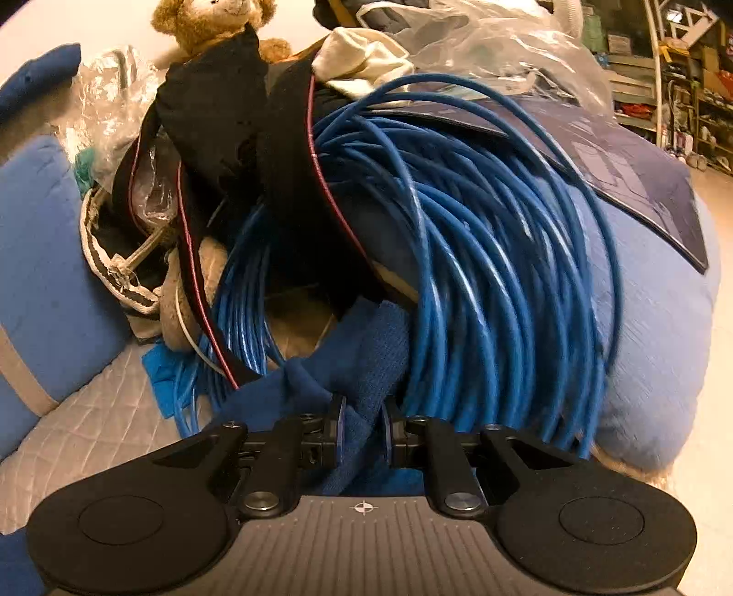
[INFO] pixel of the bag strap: x=193, y=257
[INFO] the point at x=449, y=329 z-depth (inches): 6.3
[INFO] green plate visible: no
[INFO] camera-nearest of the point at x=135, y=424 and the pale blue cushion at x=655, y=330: pale blue cushion at x=655, y=330
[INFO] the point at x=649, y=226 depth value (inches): 6.1
